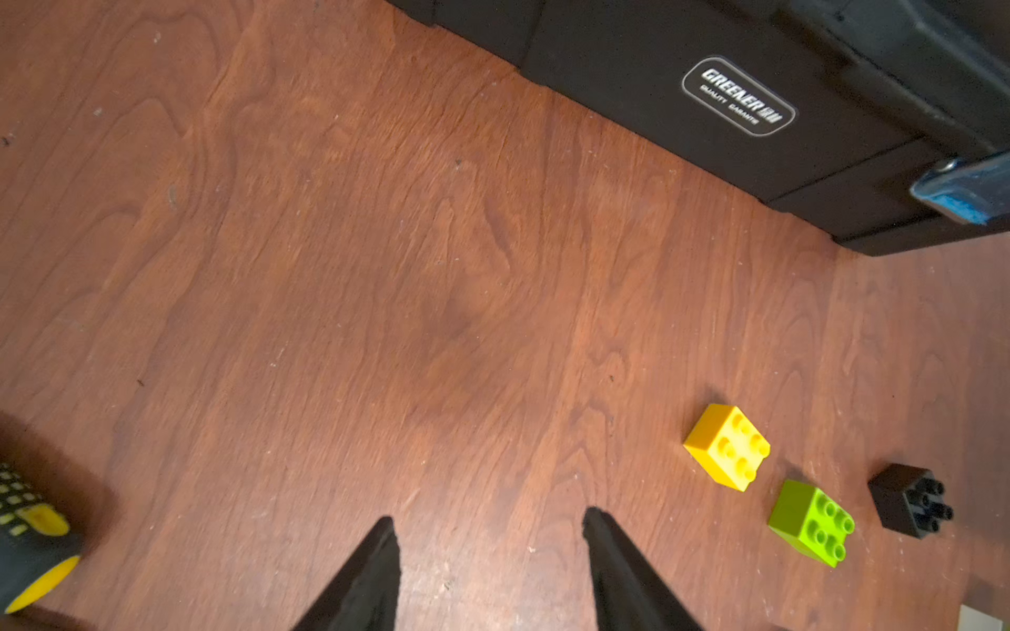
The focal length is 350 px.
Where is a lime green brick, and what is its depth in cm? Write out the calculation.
Position in the image: (811, 522)
Edges: (800, 551), (826, 495)
Size in the image = √((826 - 800)² + (551 - 495)²) = 62 px
True size ≈ 3.5 cm
Distance = focal length × true size / size in the image = 350 × 3.5 / 62 = 19.8 cm
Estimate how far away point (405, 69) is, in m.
0.192
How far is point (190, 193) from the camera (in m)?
0.163
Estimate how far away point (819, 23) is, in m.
0.129
